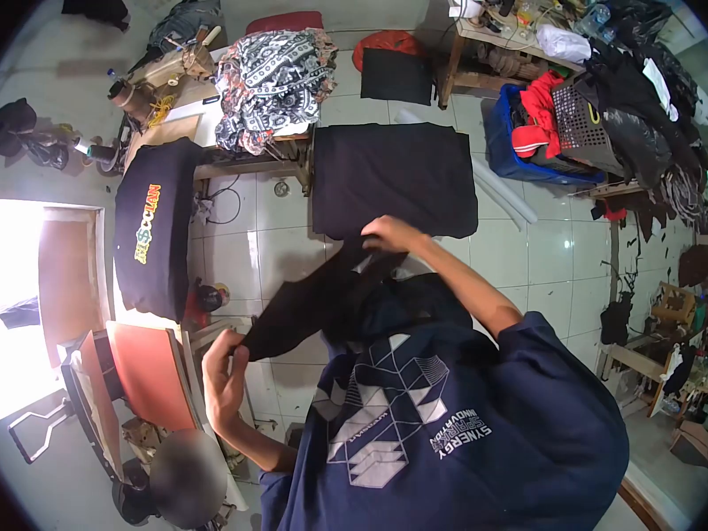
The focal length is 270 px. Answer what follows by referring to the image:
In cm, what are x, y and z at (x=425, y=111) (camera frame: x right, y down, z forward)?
(41.1, -90.0, 136.0)

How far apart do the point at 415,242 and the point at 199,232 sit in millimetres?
1522

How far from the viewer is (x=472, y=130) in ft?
4.561

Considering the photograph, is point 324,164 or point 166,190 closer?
point 166,190

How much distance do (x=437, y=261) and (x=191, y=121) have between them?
955mm

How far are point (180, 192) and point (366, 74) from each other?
1339mm

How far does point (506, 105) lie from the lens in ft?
3.345

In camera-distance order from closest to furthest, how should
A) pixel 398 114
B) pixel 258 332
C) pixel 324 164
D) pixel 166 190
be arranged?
pixel 258 332, pixel 166 190, pixel 324 164, pixel 398 114

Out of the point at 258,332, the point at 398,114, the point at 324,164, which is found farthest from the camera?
the point at 398,114

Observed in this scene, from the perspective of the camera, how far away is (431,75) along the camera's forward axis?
135.9 cm

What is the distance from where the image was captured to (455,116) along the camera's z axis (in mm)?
1399

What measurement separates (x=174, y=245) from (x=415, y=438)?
0.847m

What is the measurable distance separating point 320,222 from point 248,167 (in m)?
0.592

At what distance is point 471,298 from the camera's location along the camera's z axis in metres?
0.437

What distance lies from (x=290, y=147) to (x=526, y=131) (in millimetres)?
1077

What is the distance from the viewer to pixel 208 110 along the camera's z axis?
773 mm

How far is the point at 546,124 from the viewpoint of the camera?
816 millimetres

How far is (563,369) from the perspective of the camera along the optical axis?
0.213 meters

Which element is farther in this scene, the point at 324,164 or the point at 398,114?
the point at 398,114

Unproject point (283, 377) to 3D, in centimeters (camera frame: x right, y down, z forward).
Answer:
(-45.8, 71.3, 159.4)

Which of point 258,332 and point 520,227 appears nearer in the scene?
point 258,332

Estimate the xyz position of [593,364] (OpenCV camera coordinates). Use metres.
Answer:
(2.005, 0.838, 1.496)

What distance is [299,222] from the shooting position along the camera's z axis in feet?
4.897
